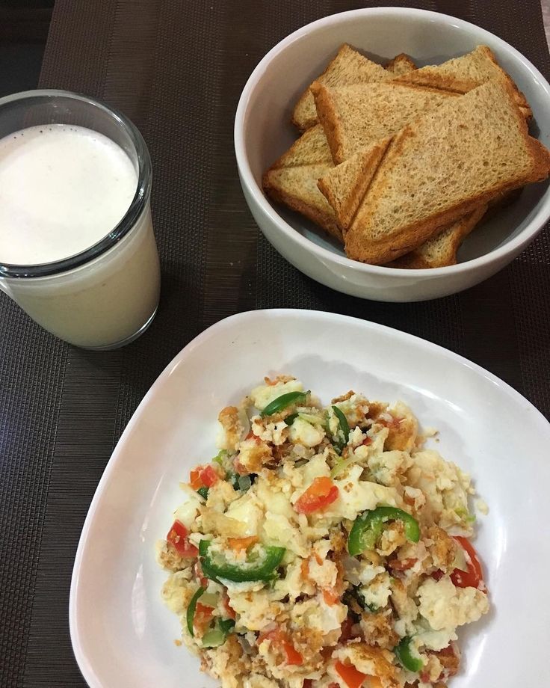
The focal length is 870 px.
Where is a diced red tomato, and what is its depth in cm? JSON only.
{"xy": [472, 567], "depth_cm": 39.7}
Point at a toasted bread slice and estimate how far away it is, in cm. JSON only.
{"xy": [369, 111], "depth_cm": 42.6}
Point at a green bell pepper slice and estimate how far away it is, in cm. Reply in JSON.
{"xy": [238, 570], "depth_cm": 37.5}
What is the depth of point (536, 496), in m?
0.41
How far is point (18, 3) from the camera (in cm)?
59.3
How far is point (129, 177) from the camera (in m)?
0.39
